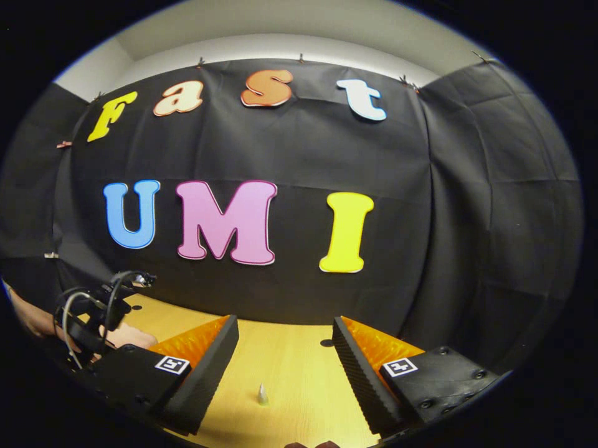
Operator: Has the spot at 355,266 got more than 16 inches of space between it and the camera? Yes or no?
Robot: yes
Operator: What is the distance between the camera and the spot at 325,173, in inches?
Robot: 25.7 inches
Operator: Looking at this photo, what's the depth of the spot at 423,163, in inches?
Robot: 26.5 inches
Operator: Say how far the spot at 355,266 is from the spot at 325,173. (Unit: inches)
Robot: 14.9 inches
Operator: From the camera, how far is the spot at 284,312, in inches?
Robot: 27.5 inches
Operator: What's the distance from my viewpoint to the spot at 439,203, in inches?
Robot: 26.3 inches
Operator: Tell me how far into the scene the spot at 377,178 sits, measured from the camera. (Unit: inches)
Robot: 26.1 inches
